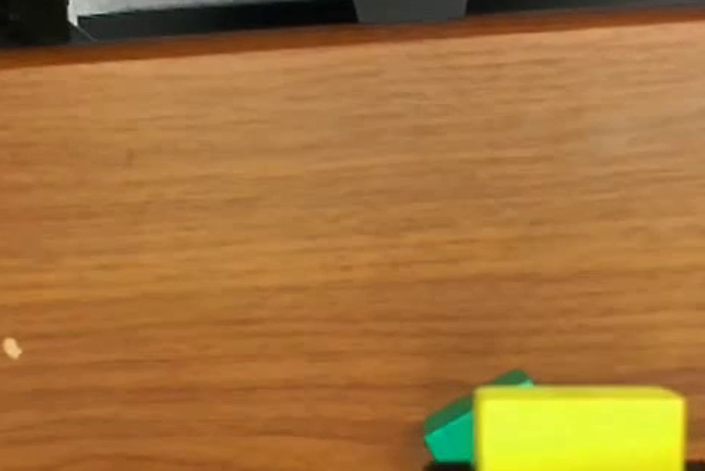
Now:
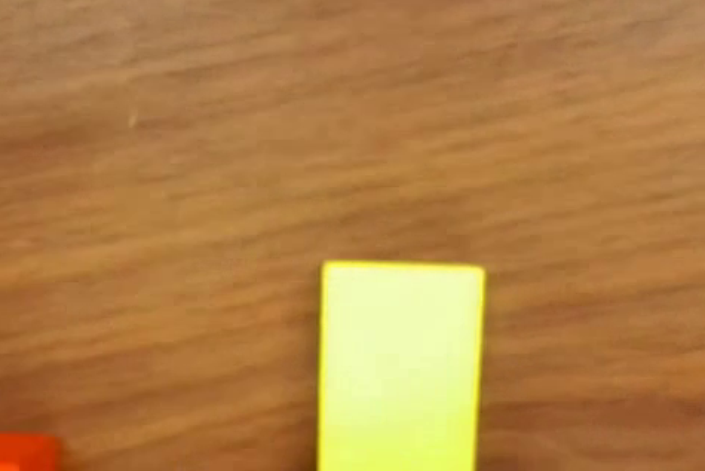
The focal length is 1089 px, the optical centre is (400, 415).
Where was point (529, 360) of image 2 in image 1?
[143, 425]
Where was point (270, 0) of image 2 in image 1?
out of view
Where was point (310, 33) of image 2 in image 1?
[7, 175]
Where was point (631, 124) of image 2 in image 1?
[227, 267]
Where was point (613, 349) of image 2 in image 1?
[203, 426]
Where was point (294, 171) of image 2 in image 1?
out of view
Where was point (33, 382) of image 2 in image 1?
out of view
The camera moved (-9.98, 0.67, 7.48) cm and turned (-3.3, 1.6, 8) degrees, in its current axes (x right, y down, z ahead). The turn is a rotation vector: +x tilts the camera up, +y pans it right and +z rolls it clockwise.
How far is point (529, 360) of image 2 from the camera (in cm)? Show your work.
Match in image 1: (143, 425)
Lens distortion: small
Without the rotation = (143, 425) rotated by (3.3, -1.6, -8) degrees = (110, 400)
Disparity in x = 110 - 529 = -419 px
Pixels from centre = 110 - 400 = -290 px
Depth = (focal length × move right - pixels from centre × move ahead) / disparity = (1089 × (-9.98) - (-290) × 7.48) / (-419) = (-10868.22 - (-2169.2)) / (-419) = -8699.02 / (-419) = 20.8 cm
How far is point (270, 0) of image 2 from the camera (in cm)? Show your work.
Match in image 1: out of view, so can't triangulate
Estimated depth ≈ 19.4 cm
